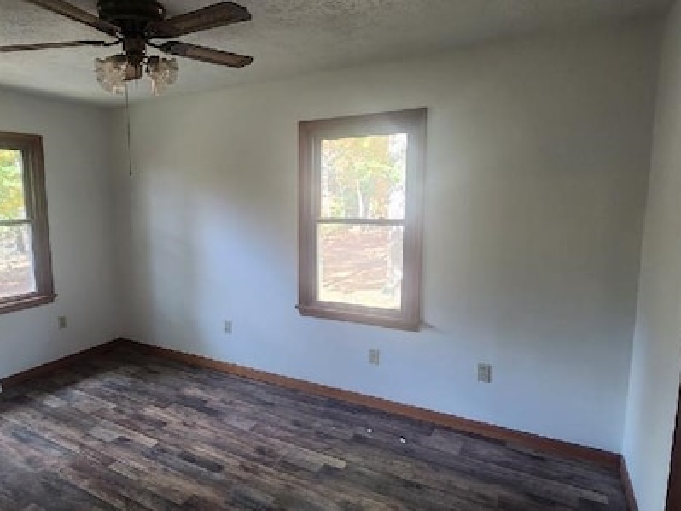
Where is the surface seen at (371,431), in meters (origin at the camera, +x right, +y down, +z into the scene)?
(0.17, 1.14, 3.02)

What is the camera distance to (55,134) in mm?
3606

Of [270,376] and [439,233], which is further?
[270,376]

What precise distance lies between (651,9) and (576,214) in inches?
39.3

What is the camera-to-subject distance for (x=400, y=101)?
9.88ft

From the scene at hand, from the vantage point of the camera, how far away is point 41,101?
3464 mm

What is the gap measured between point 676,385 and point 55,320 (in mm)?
4173

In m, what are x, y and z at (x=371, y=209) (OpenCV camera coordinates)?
(0.19, -0.32, 3.24)

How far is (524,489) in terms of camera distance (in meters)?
2.53

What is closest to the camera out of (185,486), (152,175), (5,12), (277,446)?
(5,12)

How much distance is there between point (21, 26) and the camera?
6.51ft

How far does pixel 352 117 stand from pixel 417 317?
1.41 m

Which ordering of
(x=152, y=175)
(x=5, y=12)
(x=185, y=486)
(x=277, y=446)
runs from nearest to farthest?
1. (x=5, y=12)
2. (x=185, y=486)
3. (x=277, y=446)
4. (x=152, y=175)

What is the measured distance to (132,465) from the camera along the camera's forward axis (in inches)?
96.3

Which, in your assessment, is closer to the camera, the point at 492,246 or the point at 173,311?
the point at 492,246

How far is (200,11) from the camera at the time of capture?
1545 mm

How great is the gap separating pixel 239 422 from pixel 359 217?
163 cm

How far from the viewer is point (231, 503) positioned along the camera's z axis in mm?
2223

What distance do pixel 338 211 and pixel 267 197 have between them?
0.59 m

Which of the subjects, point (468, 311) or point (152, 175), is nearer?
point (468, 311)

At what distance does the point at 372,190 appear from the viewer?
3226mm

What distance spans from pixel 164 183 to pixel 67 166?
0.88 m

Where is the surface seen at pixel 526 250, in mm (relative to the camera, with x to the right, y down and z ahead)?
(1043, -30, 2856)
